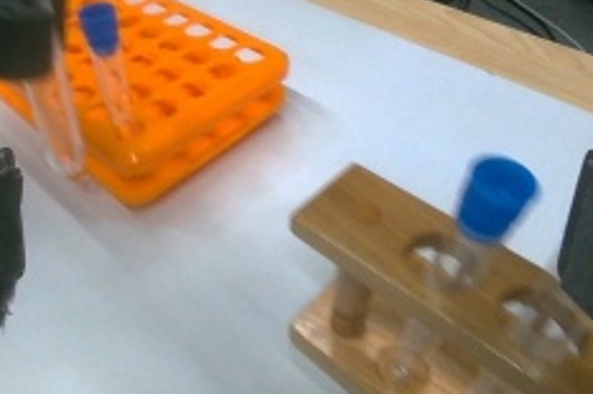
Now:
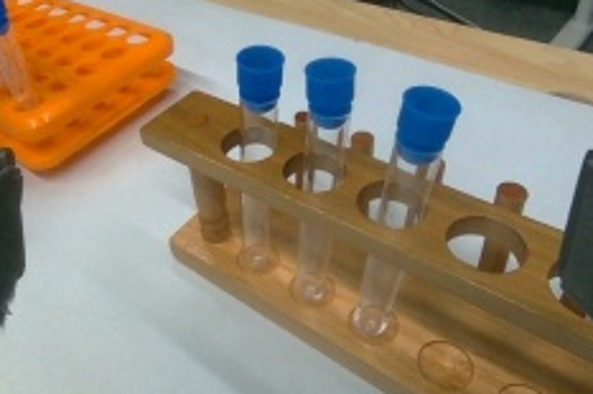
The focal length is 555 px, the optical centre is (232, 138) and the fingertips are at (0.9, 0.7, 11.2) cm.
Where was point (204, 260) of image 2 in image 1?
[333, 359]
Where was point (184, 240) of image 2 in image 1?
[309, 327]
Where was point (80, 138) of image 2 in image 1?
[179, 170]
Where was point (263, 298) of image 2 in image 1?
out of view
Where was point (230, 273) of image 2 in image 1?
[366, 383]
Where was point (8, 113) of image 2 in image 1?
[105, 138]
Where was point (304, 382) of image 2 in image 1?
out of view
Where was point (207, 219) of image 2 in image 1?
[343, 314]
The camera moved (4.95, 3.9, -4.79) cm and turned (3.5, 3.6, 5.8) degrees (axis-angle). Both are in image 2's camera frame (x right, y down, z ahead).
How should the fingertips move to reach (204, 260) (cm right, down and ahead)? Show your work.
In image 1: (333, 359)
Lens distortion: small
Without the rotation = (333, 359) rotated by (-3.5, -3.6, -5.8) degrees = (323, 387)
Shift in y = 387 − 260 = 127 px
Pixels from centre = 387 − 138 = 249 px
Depth = (focal length × move down − pixels from centre × move ahead) ÷ shift = (555 × 3.9 − 249 × (-4.79)) ÷ 127 = (2164.5 − (-1192.71)) ÷ 127 = 3357.21 ÷ 127 = 26.4 cm
Right of the camera = (x − centre x) × depth ÷ focal length = (204 − 232) × 26.4 ÷ 555 = -1.3 cm
Down from the camera = (y − centre y) × depth ÷ focal length = (260 − 138) × 26.4 ÷ 555 = 5.8 cm
From the fingertips = (right, down, depth) − fingertips = (-1.3, 5.8, 26.4) − (0.9, 0.7, 11.2) = (-2.2, 5.1, 15.2) cm
Between the fingers? no
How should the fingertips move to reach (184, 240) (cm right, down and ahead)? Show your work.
In image 1: (309, 327)
Lens distortion: small
Without the rotation = (309, 327) rotated by (-3.5, -3.6, -5.8) degrees = (296, 357)
Shift in y = 357 − 240 = 117 px
Pixels from centre = 357 − 138 = 219 px
Depth = (focal length × move down − pixels from centre × move ahead) ÷ shift = (555 × 3.9 − 219 × (-4.79)) ÷ 117 = (2164.5 − (-1049.01)) ÷ 117 = 3213.51 ÷ 117 = 27.5 cm
Right of the camera = (x − centre x) × depth ÷ focal length = (184 − 232) × 27.5 ÷ 555 = -2.4 cm
Down from the camera = (y − centre y) × depth ÷ focal length = (240 − 138) × 27.5 ÷ 555 = 5.1 cm
From the fingertips = (right, down, depth) − fingertips = (-2.4, 5.1, 27.5) − (0.9, 0.7, 11.2) = (-3.3, 4.4, 16.3) cm
Between the fingers? no
